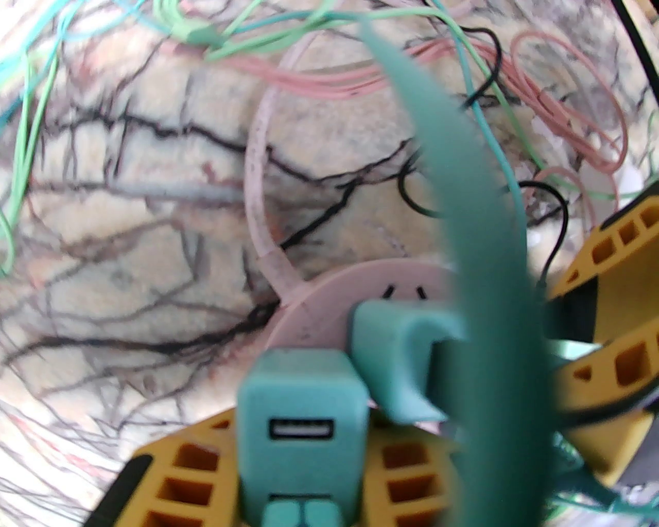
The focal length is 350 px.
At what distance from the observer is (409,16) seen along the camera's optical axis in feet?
0.480

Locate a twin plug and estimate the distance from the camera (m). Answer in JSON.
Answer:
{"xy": [301, 391], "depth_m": 0.059}

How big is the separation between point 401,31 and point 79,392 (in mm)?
252

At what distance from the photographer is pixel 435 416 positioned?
6.4 centimetres

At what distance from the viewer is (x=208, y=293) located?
140 millimetres

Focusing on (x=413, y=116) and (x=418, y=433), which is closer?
(x=418, y=433)

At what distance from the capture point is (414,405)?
6.4cm

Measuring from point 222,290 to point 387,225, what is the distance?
74mm

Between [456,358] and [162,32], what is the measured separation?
0.192 m

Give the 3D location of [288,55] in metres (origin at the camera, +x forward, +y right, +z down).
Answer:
(0.143, -0.005, -0.094)

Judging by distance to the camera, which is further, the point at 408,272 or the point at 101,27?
the point at 101,27

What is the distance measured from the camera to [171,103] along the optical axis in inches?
5.55

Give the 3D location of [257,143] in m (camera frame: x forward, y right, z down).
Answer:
(0.140, -0.018, -0.047)

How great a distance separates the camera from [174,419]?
5.40 inches

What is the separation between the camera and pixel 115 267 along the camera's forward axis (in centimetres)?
13.8

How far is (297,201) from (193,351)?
0.254 feet

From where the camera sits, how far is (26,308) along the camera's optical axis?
0.136 meters
